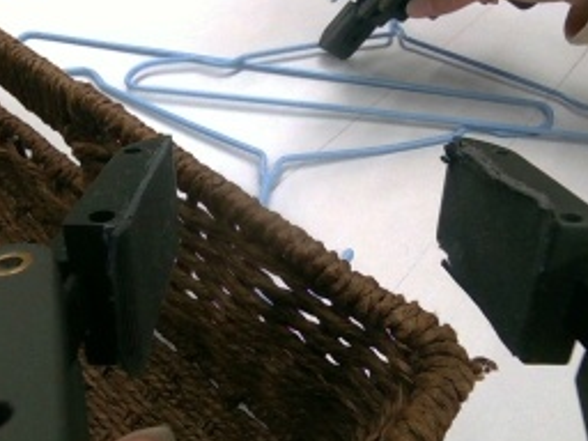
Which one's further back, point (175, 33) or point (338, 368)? point (175, 33)
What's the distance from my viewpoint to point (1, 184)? roughly 27.0 cm
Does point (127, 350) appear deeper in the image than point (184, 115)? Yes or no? no
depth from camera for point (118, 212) roughly 7.9 cm
